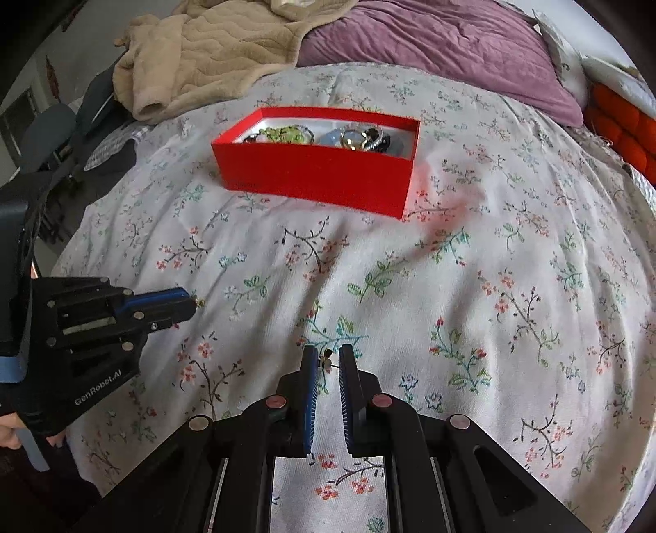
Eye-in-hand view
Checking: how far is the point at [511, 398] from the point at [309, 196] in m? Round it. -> roughly 0.22 meters
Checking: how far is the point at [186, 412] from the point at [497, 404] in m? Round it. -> roughly 0.18 meters
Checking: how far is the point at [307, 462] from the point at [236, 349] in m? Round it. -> roughly 0.08 meters
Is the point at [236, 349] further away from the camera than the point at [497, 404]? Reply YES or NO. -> YES
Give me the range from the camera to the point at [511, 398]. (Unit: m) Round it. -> roughly 0.11 meters
